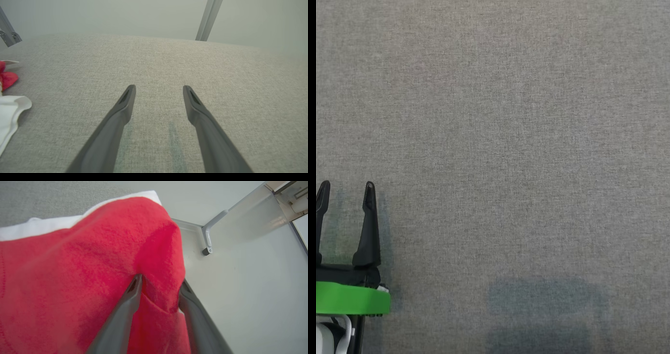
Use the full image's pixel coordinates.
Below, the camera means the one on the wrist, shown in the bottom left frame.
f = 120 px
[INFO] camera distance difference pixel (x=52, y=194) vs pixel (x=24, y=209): 24 millimetres
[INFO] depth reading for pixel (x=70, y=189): 172 millimetres
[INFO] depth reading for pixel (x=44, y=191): 152 millimetres
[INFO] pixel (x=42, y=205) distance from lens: 144 millimetres
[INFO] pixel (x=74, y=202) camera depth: 167 millimetres
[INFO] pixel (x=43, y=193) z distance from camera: 150 millimetres
